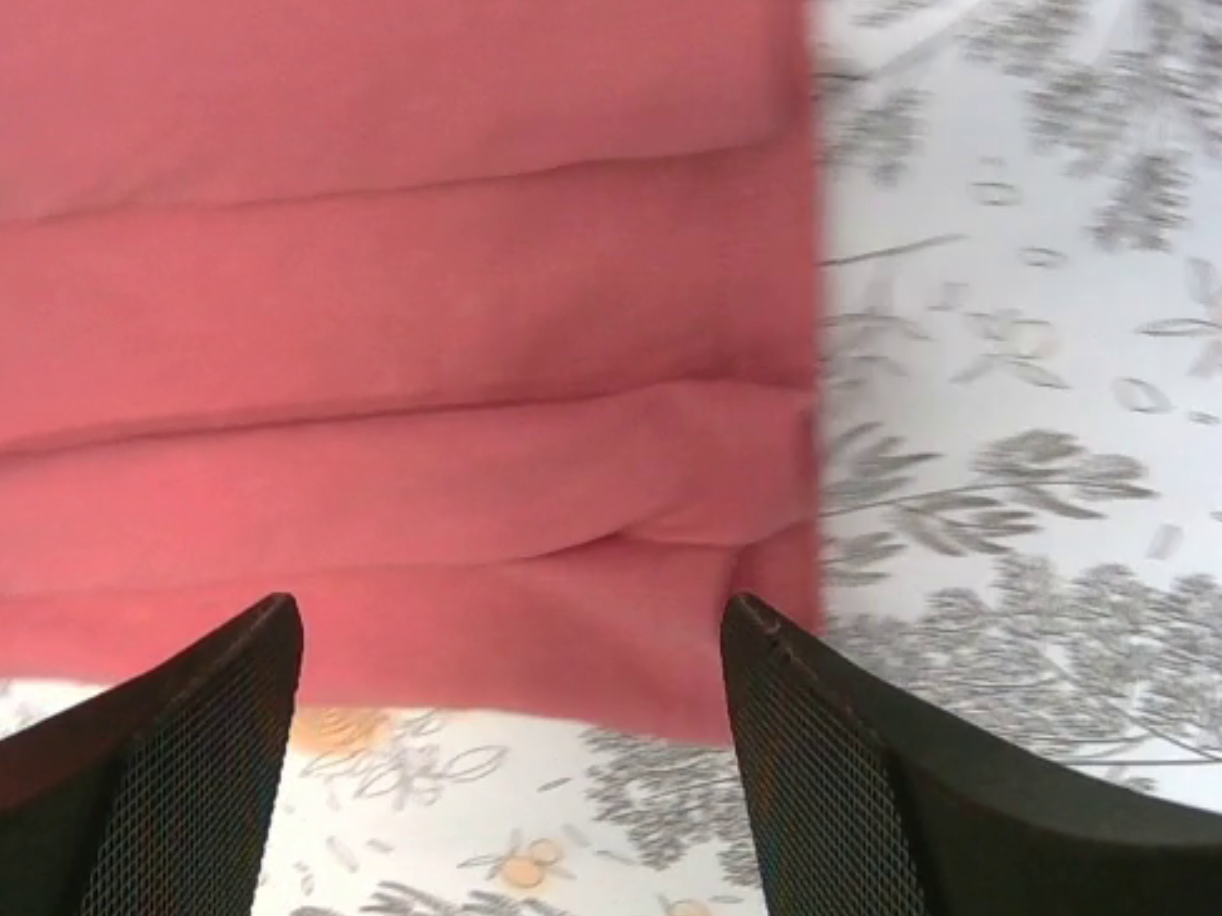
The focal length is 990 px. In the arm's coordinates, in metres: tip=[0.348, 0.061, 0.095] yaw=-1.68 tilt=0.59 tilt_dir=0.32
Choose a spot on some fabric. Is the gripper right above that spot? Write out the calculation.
Fabric: pixel (493, 420)
Spot straight below the gripper: (613, 456)
Error right in the image ≈ -0.028 m
Error up in the image ≈ 0.006 m
Image right, in the arm's axes = (cos(yaw), sin(yaw)) = (cos(-1.68), sin(-1.68)) = (-0.109, -0.994)
Image up, in the arm's axes = (-sin(yaw), cos(yaw)) = (0.994, -0.109)
Move = error right × image right + error up × image up = -0.028 × (-0.109, -0.994) + 0.006 × (0.994, -0.109) = (0.009, 0.027) m
New position = tip + move = (0.348, 0.061) + (0.009, 0.027) = (0.357, 0.088) m
Length of the move = √(0.009² + 0.027²) = 0.028 m
Lined up (within 0.02 m)? 0.028 ≥ 0.02, so no
